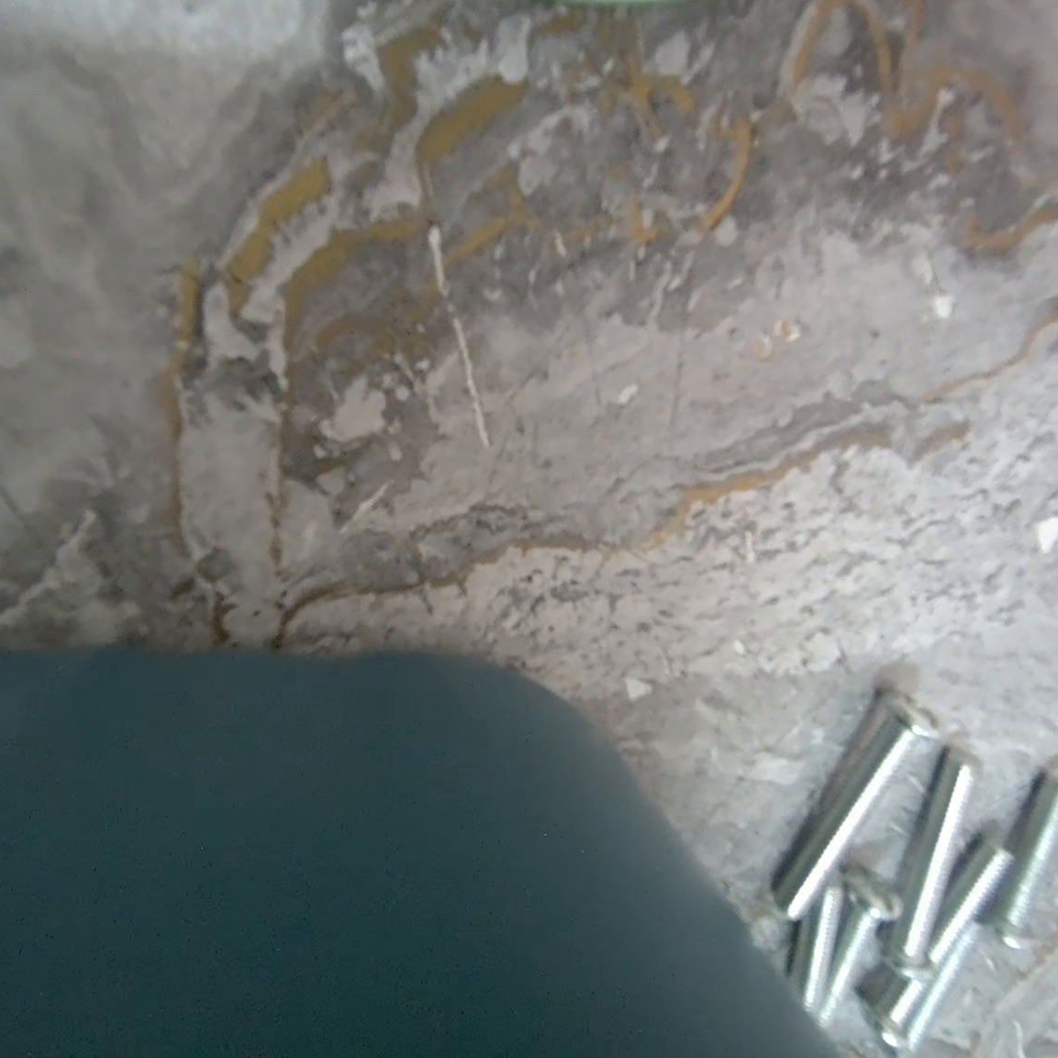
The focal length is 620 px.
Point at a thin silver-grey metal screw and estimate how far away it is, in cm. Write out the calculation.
Pixel: (1052, 796)
Edge pixels: (1001, 940), (1054, 776)
Size in the image = sqrt((1054 - 1001)^2 + (940 - 776)^2) = 172 px
True size: about 3.3 cm
Depth = focal length * true size / size in the image = 620 * 3.3 / 172 = 11.9 cm
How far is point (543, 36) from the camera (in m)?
0.072
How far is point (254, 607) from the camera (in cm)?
8.4
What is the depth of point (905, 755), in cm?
10.6
